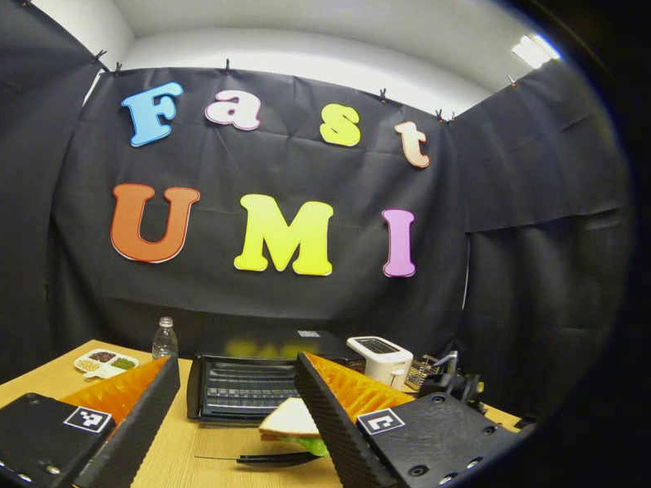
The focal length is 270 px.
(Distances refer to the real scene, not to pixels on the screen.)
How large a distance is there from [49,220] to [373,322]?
1238 millimetres

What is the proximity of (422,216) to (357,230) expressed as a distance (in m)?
0.32

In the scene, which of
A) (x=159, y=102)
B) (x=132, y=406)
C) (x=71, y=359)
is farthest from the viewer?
(x=159, y=102)

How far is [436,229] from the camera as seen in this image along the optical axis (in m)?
1.06

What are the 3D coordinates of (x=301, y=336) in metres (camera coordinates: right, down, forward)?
(-0.043, 0.236, 0.558)

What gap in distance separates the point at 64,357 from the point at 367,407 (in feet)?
2.47

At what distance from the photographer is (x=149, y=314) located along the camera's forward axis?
2.144 ft

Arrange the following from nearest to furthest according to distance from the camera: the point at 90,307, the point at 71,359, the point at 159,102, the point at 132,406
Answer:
the point at 132,406 → the point at 71,359 → the point at 90,307 → the point at 159,102

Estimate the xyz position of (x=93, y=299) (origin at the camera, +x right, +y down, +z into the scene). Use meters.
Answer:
(-0.727, 0.217, 0.583)

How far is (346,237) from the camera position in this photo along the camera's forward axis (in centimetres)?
93.0

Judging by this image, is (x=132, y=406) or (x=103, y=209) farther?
(x=103, y=209)

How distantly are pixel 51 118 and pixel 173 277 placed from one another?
0.81 m

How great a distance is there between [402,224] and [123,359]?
3.442 feet

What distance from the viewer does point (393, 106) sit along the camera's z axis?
1.13 meters

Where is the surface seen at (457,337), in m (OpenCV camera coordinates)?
(0.628, 0.451, 1.007)

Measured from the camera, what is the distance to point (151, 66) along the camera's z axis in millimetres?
795

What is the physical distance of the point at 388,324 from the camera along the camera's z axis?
94.2 centimetres

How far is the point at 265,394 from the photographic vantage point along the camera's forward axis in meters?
0.47

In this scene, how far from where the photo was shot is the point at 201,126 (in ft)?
2.64

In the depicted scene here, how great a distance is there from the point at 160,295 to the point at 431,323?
40.34 inches

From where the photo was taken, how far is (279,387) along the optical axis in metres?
0.51

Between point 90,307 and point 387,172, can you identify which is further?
point 387,172

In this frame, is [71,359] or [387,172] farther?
[387,172]
